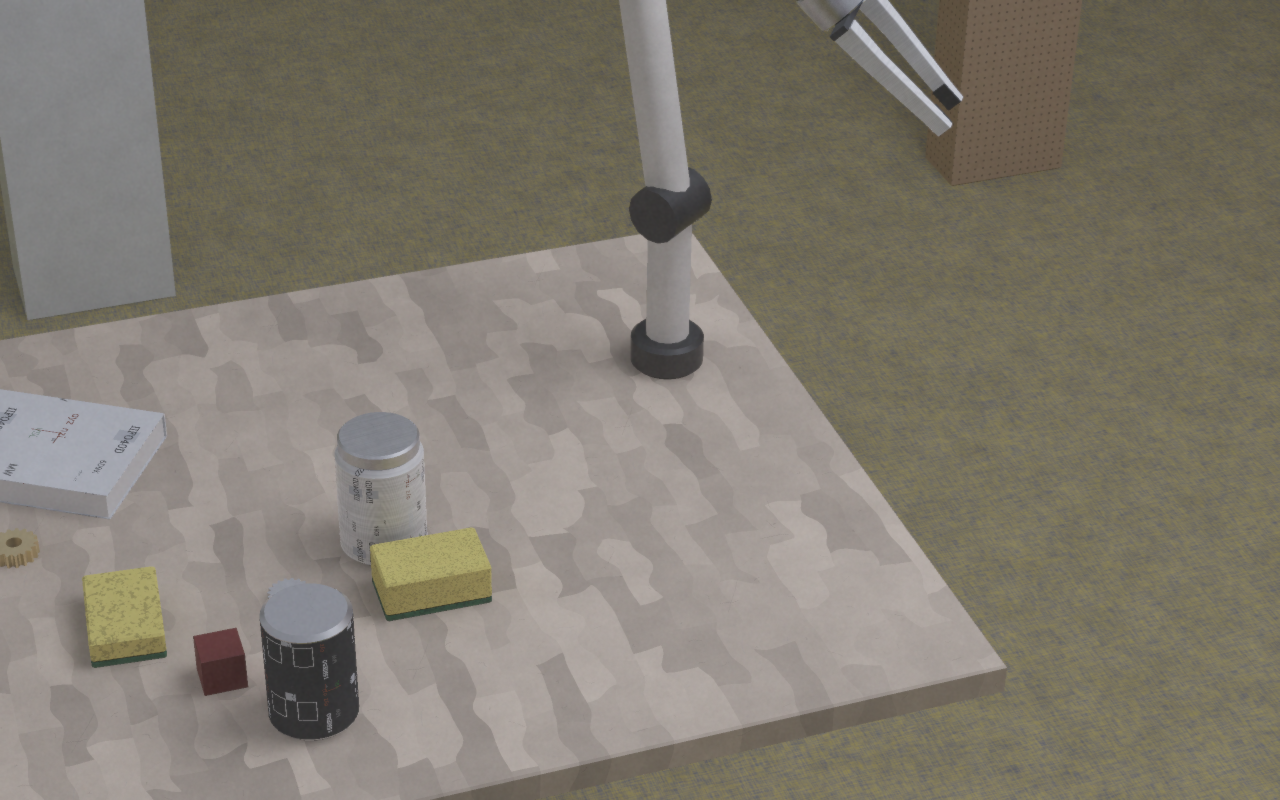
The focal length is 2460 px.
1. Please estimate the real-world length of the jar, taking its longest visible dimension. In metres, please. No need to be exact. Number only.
0.1
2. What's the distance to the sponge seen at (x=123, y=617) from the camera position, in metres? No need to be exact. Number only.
2.1
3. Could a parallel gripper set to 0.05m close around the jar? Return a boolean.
False
